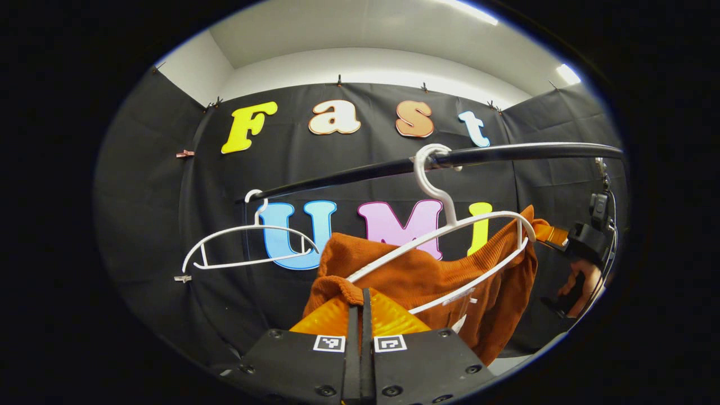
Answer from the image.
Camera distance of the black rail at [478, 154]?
14 centimeters
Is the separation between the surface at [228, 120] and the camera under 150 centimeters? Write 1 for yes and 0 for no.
1
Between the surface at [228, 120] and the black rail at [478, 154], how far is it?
108 centimeters
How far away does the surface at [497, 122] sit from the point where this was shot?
83 centimeters
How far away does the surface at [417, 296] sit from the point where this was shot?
16 centimeters
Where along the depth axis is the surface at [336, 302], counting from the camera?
11 centimeters
